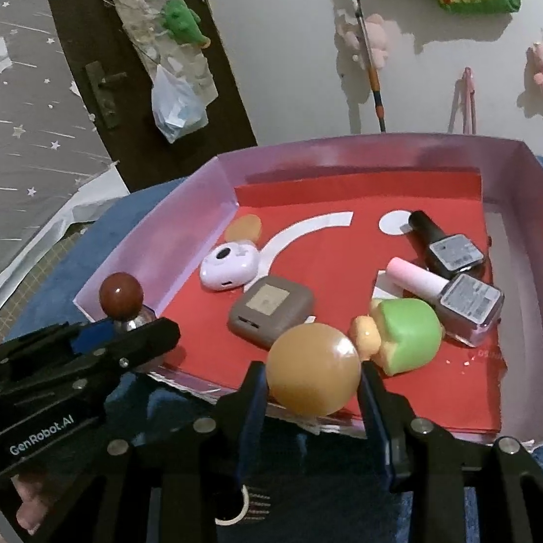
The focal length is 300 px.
If this photo were printed and then turned round through a full circle, which side would the red ball located at (121, 295) be on, right or left? left
To slide the red ball located at (121, 295) toward the tan ball located at (311, 361), which way should I push it, left or right, from the camera's view? right
